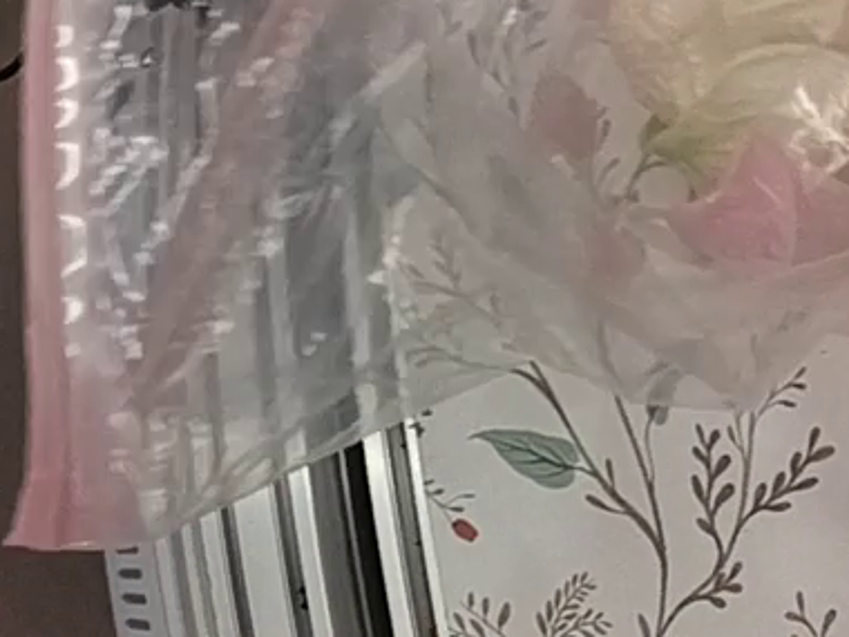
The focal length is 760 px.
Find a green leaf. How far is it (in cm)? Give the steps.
Location: (537, 457)
Edge pixels: (494, 448), (577, 468)
Size in the image = √((577 − 494)² + (468 − 448)²) = 85 px
Physical size ≈ 2.5 cm
Distance from the camera = focal length × physical size / size in the image = 760 × 2.5 / 85 = 22.4 cm
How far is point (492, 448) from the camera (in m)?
0.221
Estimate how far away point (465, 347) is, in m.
0.229
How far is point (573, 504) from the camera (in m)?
0.209
